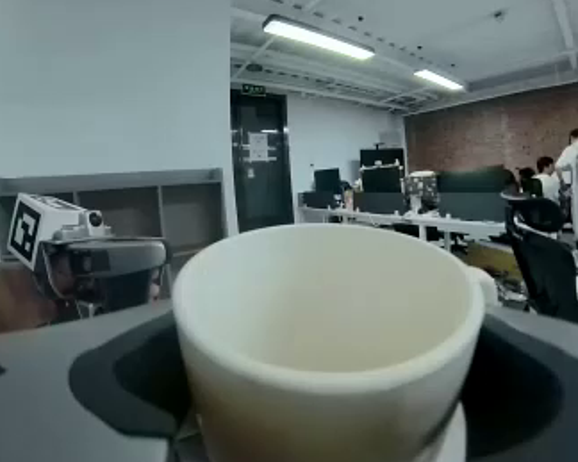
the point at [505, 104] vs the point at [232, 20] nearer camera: The point at [232, 20].
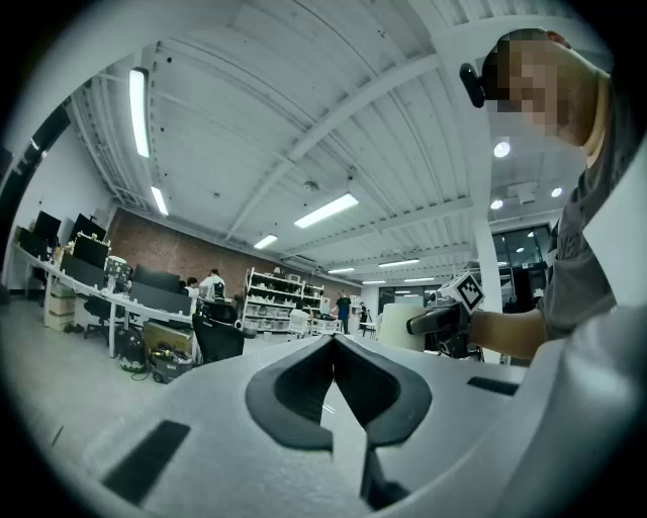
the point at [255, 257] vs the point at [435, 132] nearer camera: The point at [435, 132].
